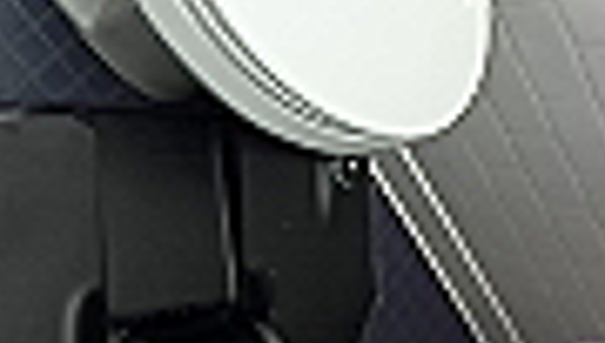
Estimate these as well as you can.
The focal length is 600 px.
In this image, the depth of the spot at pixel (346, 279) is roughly 84.5 centimetres.
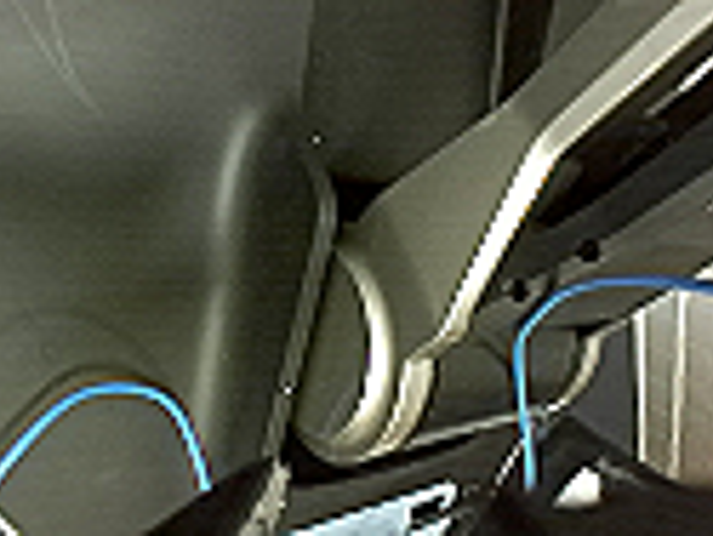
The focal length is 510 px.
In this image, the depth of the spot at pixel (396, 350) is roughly 22.7 centimetres.
